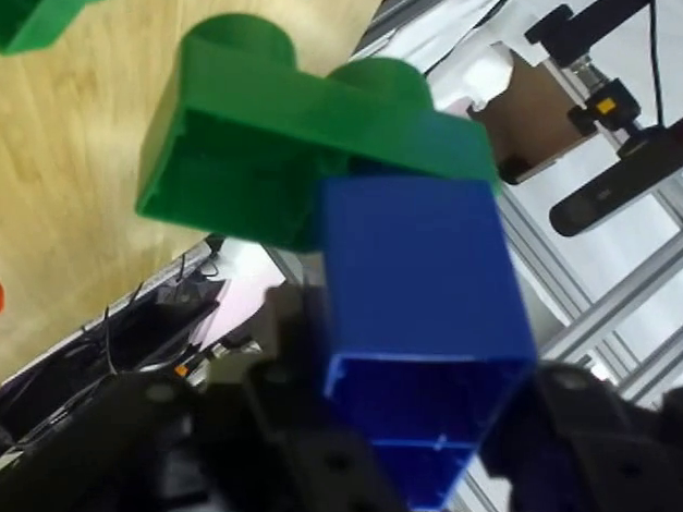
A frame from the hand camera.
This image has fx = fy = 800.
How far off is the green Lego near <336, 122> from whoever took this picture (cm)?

About 15.1 centimeters from the camera.

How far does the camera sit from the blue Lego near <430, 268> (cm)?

I'd say 13.8 centimeters.

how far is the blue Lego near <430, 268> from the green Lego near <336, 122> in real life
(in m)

I get 0.034 meters.

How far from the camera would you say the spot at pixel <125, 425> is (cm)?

It's roughly 10.8 centimeters from the lens.

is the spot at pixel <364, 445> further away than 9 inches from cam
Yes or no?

No

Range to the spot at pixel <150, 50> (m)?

I'd say 0.280 meters.

